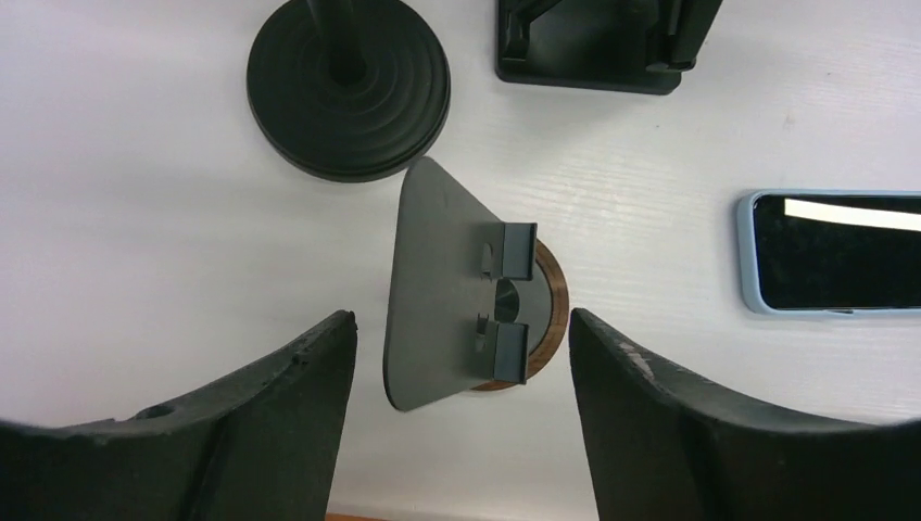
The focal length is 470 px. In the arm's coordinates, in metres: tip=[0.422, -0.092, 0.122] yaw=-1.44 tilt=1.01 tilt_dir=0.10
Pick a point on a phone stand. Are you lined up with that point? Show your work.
Phone stand: pixel (347, 71)
Spot straight below the gripper: (461, 320)
Gap right in the image: about -0.056 m
Gap up in the image: about 0.128 m
Image right, in the arm's axes = (cos(yaw), sin(yaw)) = (cos(-1.44), sin(-1.44)) = (0.130, -0.991)
Image up, in the arm's axes = (-sin(yaw), cos(yaw)) = (0.991, 0.130)
Move = gap right * image right + gap up * image up = -0.056 * (0.130, -0.991) + 0.128 * (0.991, 0.130) = (0.120, 0.072) m
Goal = tip + move = (0.422, -0.092) + (0.120, 0.072) = (0.542, -0.020) m
Length of the move = sqrt(0.120^2 + 0.072^2) = 0.140 m
Lined up (within 0.02 m)? 0.140 >= 0.02, so no
